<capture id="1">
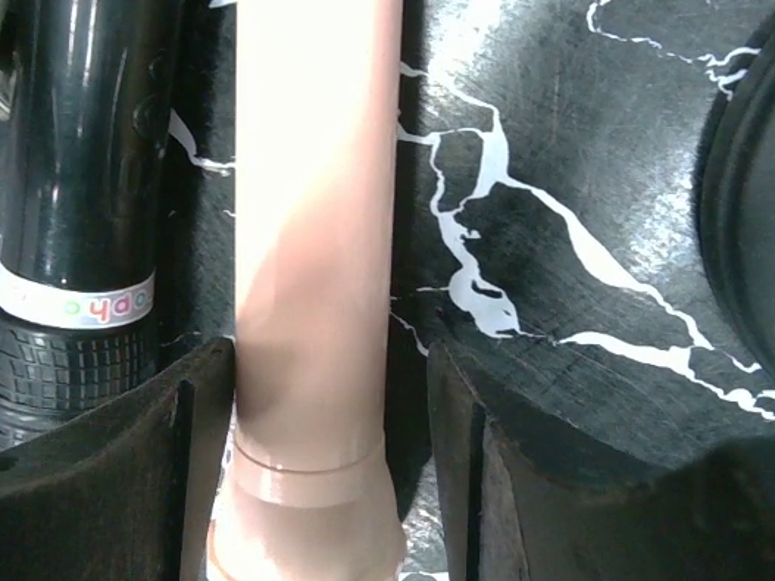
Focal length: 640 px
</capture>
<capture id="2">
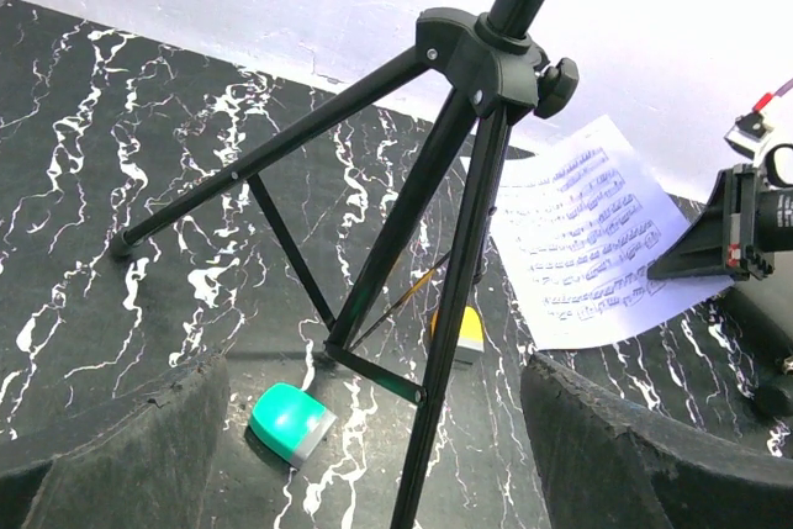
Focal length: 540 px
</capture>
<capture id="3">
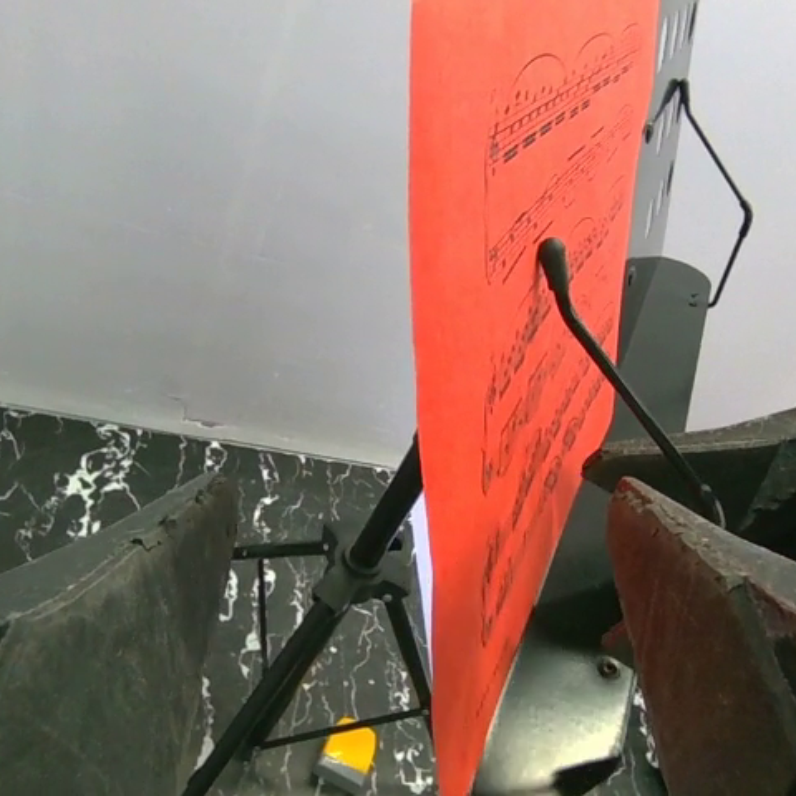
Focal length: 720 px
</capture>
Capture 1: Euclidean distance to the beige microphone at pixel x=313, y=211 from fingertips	1.4 inches
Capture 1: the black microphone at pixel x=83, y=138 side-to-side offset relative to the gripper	left by 2.0 inches
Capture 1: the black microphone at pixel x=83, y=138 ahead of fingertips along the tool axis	1.0 inches
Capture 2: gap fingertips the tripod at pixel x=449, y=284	4.7 inches
